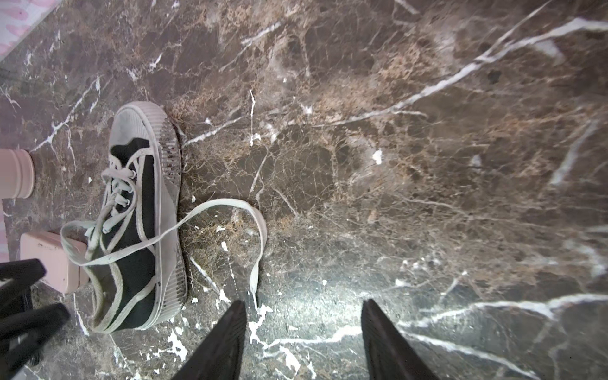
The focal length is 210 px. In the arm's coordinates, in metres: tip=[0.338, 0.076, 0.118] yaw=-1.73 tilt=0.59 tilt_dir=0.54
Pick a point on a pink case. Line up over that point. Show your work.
Pink case: at (66, 276)
Where the gripper would land: (347, 246)
Gap right in the picture ≈ -0.431 m
Gap up in the picture ≈ -0.081 m
Picture right, in the arm's axes = (cos(yaw), sin(yaw)) = (cos(-1.73), sin(-1.73)) = (-0.159, -0.987)
Picture up, in the arm's axes = (-sin(yaw), cos(yaw)) = (0.987, -0.159)
Move = gap right * picture right + gap up * picture up = -0.431 * (-0.159, -0.987) + (-0.081) * (0.987, -0.159) = (-0.011, 0.438) m
Target = tip + move = (0.338, 0.076) + (-0.011, 0.438) = (0.327, 0.514) m
Distance to move = sqrt((-0.011)^2 + 0.438^2) = 0.438 m
Lined up before the move (within 0.02 m)? 0.438 >= 0.02, so no
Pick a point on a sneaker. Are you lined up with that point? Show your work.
Sneaker: at (131, 262)
Where the gripper would land: (347, 246)
Gap right in the picture ≈ -0.203 m
Gap up in the picture ≈ -0.020 m
Picture right, in the arm's axes = (cos(yaw), sin(yaw)) = (cos(-1.73), sin(-1.73)) = (-0.159, -0.987)
Picture up, in the arm's axes = (-sin(yaw), cos(yaw)) = (0.987, -0.159)
Move = gap right * picture right + gap up * picture up = -0.203 * (-0.159, -0.987) + (-0.020) * (0.987, -0.159) = (0.013, 0.204) m
Target = tip + move = (0.338, 0.076) + (0.013, 0.204) = (0.351, 0.280) m
Distance to move = sqrt(0.013^2 + 0.204^2) = 0.204 m
Lined up (within 0.02 m)? 0.204 >= 0.02, so no
